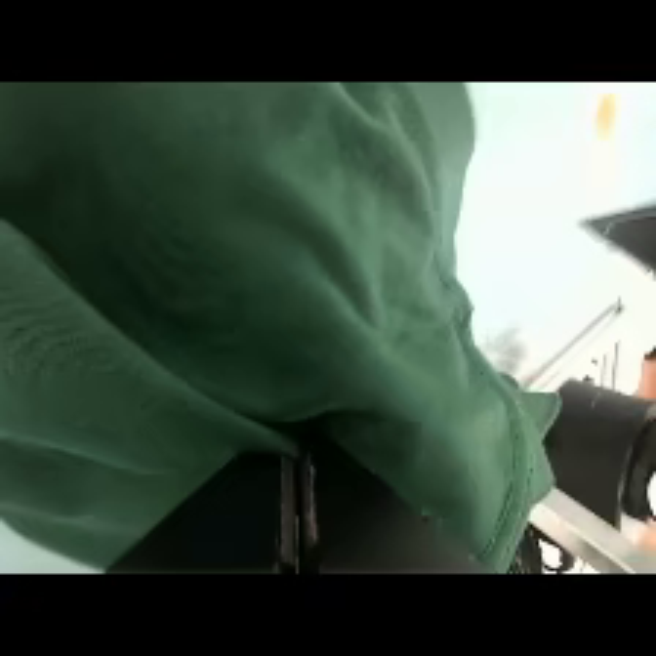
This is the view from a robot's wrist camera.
greater camera distance (point 575,332, point 528,101): Point 575,332
point 636,133 depth value: 59.1 cm
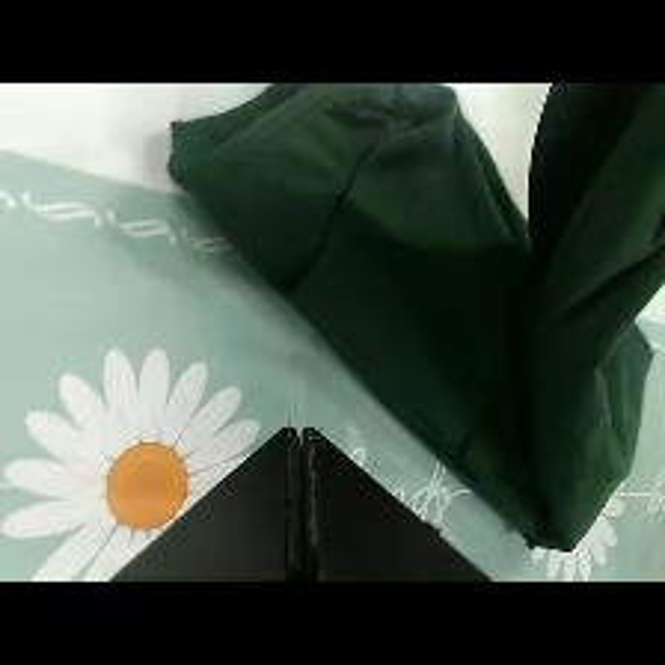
greater camera distance (point 265,348, point 500,378): Point 500,378
point 152,194 depth value: 31.3 cm
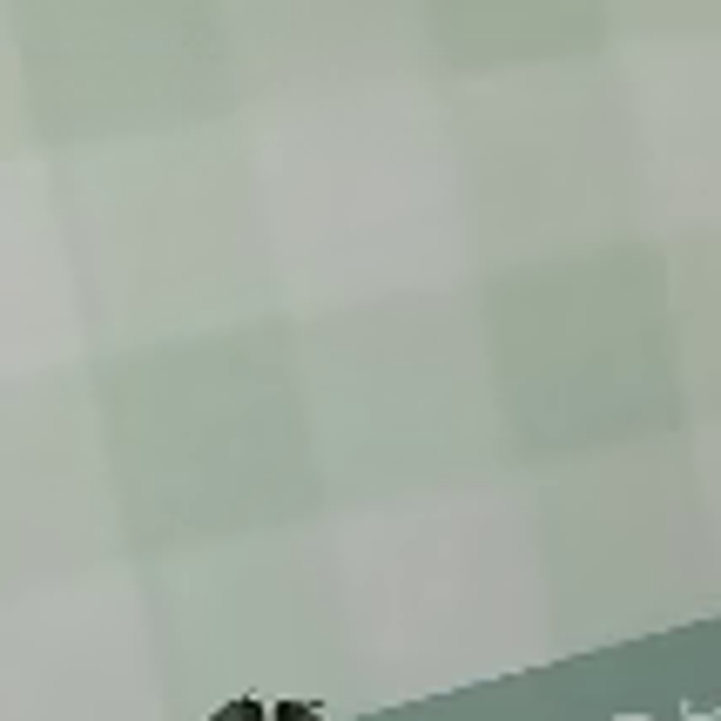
point 158,3 depth value: 30.4 cm
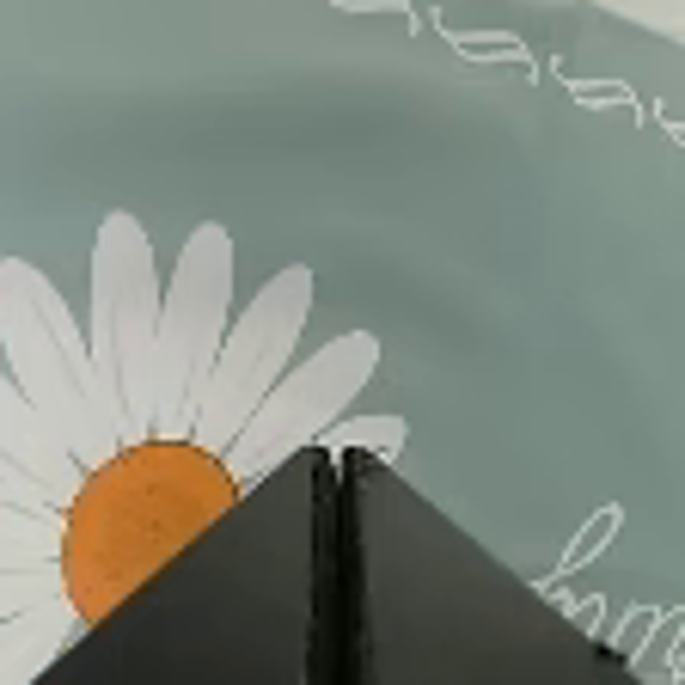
point 541,296 depth value: 32.3 cm
